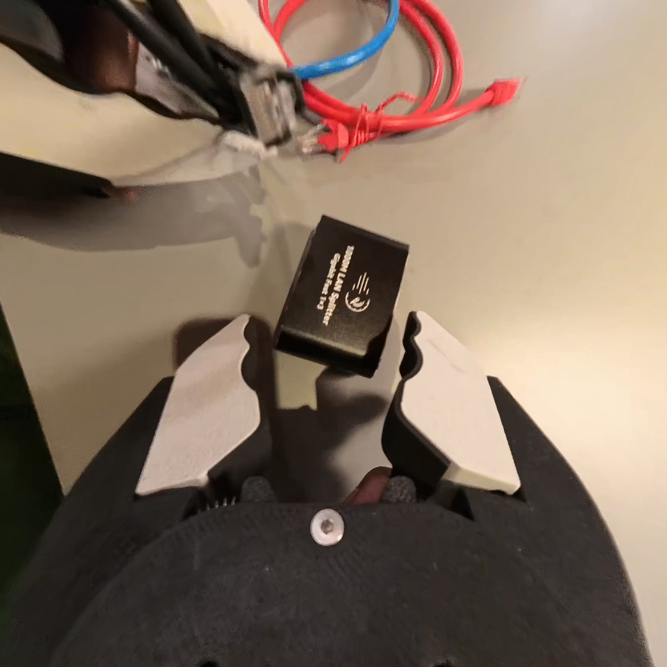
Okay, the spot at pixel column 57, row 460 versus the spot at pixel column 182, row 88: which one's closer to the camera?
spot at pixel column 57, row 460
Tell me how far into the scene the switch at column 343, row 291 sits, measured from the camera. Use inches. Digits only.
5.4
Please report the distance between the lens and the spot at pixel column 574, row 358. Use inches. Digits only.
6.8
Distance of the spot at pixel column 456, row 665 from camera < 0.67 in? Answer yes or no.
no
